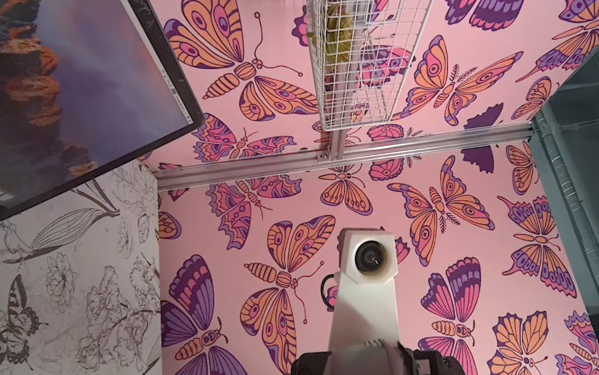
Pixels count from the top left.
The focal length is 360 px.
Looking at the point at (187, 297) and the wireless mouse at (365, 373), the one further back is the point at (187, 297).
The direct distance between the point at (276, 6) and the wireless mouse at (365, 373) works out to 506 millimeters.
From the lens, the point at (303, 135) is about 802 millimeters away.
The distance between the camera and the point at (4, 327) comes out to 382 millimeters.
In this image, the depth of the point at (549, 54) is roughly 638 millimeters.
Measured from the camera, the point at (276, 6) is 508 millimeters away.
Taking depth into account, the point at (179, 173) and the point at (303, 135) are 283 millimeters apart.
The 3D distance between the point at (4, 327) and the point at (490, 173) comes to 892 millimeters.
